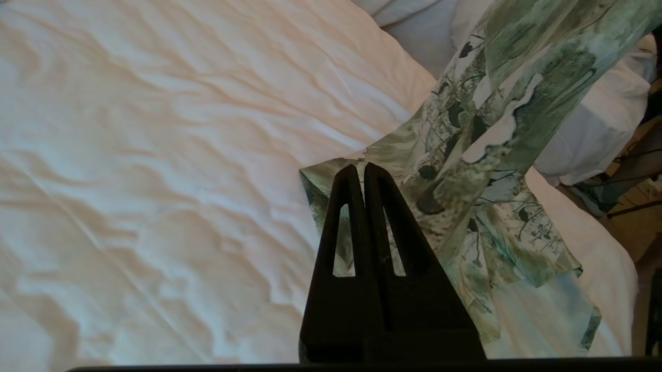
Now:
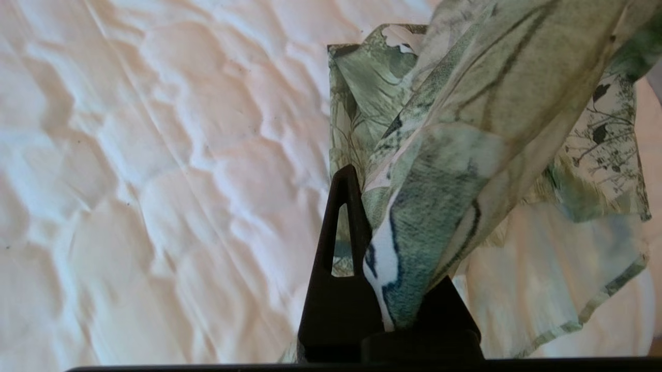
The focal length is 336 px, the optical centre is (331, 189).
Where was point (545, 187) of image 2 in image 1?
[506, 270]
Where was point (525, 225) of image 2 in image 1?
[506, 310]
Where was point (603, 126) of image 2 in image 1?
[522, 209]
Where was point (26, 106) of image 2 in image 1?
[19, 351]
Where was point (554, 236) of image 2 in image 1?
[529, 312]
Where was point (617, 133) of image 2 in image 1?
[534, 212]
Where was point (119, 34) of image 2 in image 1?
[111, 241]
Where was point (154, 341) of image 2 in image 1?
out of view
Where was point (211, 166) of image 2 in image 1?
[233, 349]
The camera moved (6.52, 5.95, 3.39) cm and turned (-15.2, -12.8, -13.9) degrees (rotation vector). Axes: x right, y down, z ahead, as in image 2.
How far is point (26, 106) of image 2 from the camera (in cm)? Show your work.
In image 1: (19, 351)
Lens distortion: small
Without the rotation = (19, 351) rotated by (15.2, 12.8, 13.9) degrees = (135, 182)
Disparity in x = 135 - 26 = 109 px
Pixels from centre = 135 - 331 = -196 px
Depth = (focal length * move right - pixels from centre * move ahead) / disparity = (336 * 6.52 - (-196) * 3.39) / 109 = (2190.72 - (-664.44)) / 109 = 2855.16 / 109 = 26.2 cm
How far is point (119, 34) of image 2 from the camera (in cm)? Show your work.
In image 1: (111, 241)
Lens distortion: small
Without the rotation = (111, 241) rotated by (15.2, 12.8, 13.9) degrees = (209, 110)
Disparity in x = 209 - 119 = 90 px
Pixels from centre = 209 - 331 = -122 px
Depth = (focal length * move right - pixels from centre * move ahead) / disparity = (336 * 6.52 - (-122) * 3.39) / 90 = (2190.72 - (-413.58)) / 90 = 2604.3 / 90 = 28.9 cm
